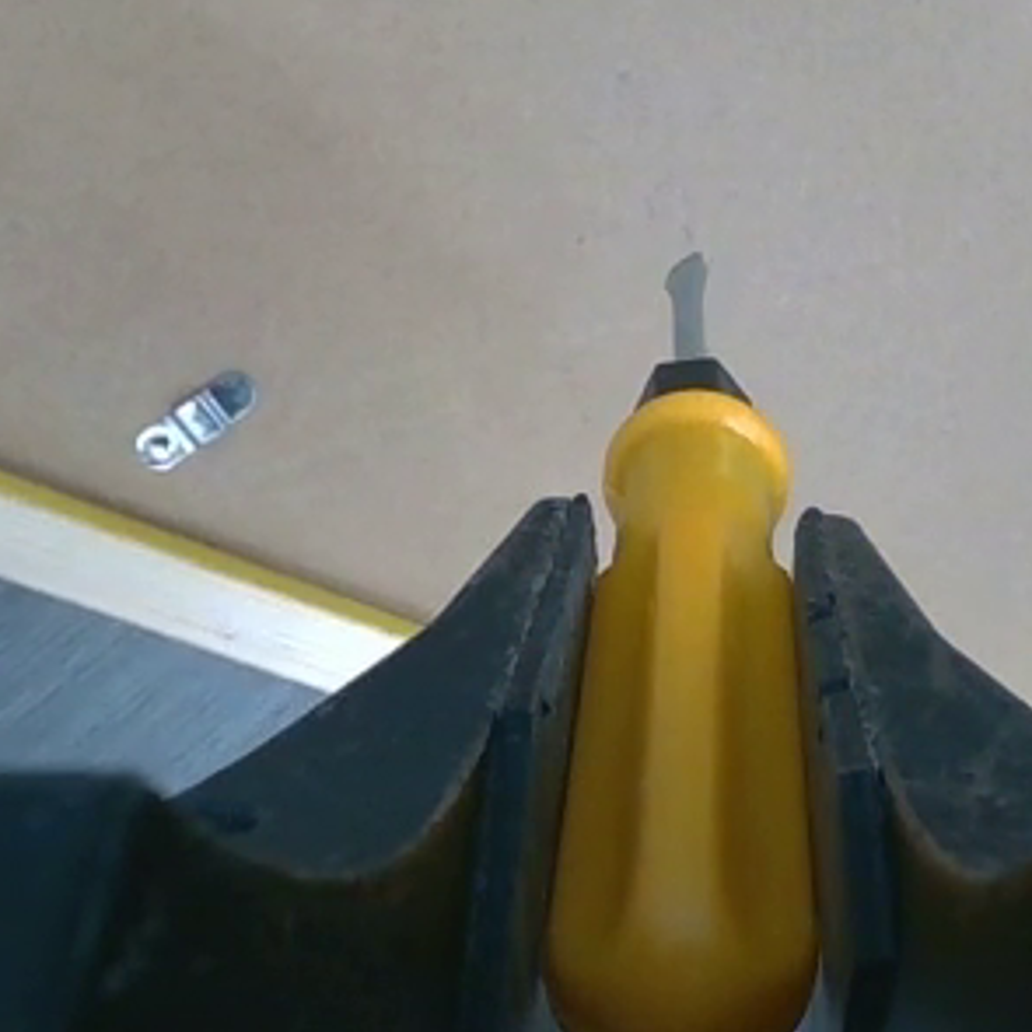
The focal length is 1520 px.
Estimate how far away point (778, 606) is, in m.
0.126
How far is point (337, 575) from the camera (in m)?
0.284
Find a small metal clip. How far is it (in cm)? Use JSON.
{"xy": [222, 400], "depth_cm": 27.5}
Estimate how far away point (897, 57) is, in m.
0.285
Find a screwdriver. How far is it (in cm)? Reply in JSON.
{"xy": [683, 844], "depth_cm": 10.1}
